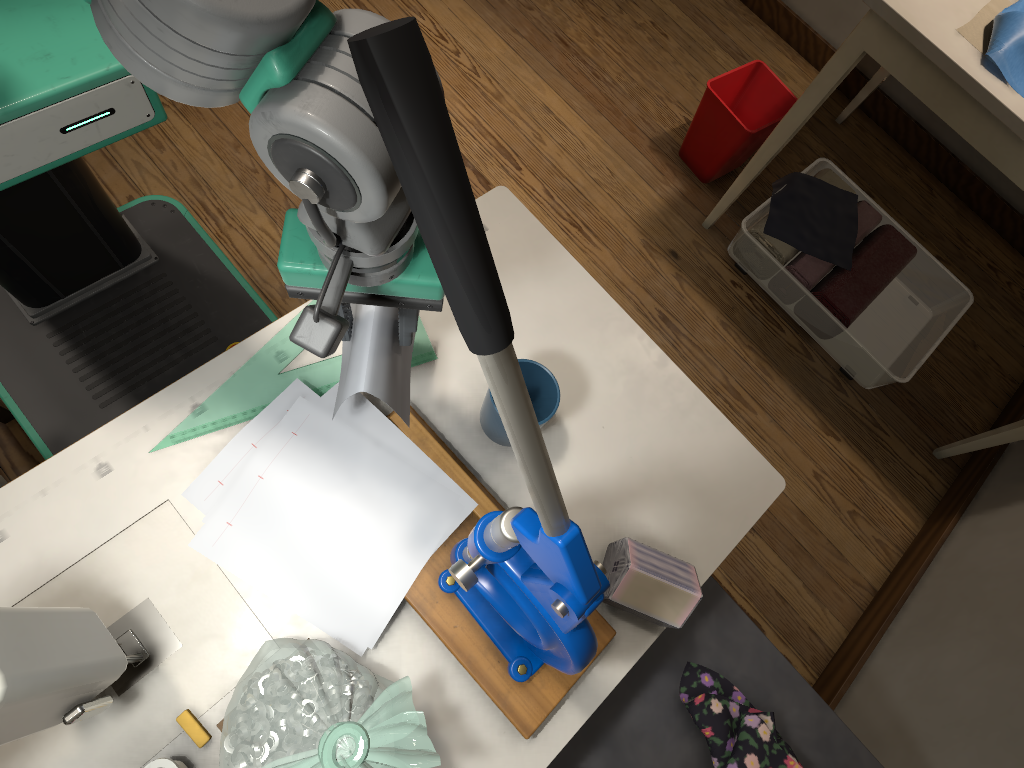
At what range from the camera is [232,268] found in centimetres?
121.6

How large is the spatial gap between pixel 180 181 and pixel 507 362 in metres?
1.660

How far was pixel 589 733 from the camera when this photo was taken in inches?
27.61

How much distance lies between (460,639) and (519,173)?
4.925 ft

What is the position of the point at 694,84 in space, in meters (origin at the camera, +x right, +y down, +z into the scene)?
(0.647, -1.061, 2.075)

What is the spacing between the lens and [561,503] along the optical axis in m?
0.293

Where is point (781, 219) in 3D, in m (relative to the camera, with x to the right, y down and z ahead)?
(0.790, -0.482, 1.716)

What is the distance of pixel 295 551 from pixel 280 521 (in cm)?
3.3

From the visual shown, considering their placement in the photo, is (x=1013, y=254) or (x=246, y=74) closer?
(x=246, y=74)

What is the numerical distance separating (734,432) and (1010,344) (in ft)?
5.999

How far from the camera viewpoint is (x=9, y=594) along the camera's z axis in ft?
1.722

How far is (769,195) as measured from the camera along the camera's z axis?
195.4 centimetres

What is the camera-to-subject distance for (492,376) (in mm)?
234

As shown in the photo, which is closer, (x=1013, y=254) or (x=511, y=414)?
(x=511, y=414)

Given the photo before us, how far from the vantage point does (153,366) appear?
111.4cm

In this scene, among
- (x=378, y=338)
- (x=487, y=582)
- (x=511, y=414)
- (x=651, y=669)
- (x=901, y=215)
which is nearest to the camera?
(x=511, y=414)

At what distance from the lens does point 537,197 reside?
175.8 cm

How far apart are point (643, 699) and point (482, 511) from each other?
346 mm

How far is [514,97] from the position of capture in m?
1.883

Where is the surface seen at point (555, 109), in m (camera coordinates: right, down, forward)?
(0.141, -0.891, 1.900)

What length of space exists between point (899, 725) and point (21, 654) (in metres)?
1.404

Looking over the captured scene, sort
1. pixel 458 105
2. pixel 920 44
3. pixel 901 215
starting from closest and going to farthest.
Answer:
pixel 920 44 < pixel 458 105 < pixel 901 215

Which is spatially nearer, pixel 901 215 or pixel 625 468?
pixel 625 468
